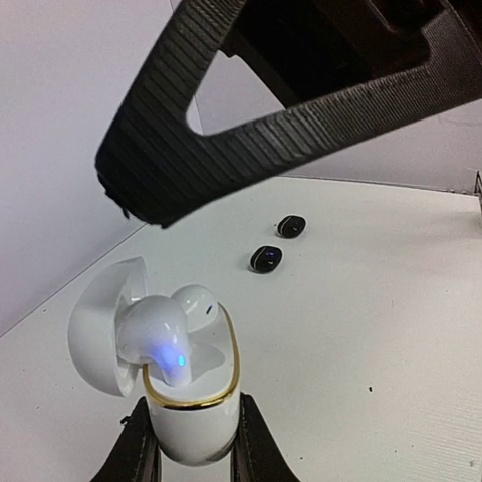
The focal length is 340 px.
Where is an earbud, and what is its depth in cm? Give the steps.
Pixel: (152, 325)
Opposite edges: (116, 342), (187, 340)
Apparent span = √((187 − 116)² + (342 − 340)²) = 71 px
Actual span ≈ 1.5 cm
Distance from the camera = focal length × actual span ÷ apparent span = 340 × 1.5 ÷ 71 = 7.2 cm
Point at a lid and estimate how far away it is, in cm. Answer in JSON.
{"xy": [118, 286], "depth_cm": 8.3}
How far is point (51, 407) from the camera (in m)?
0.386
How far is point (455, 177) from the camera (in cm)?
62.3
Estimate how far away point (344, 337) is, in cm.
38.3
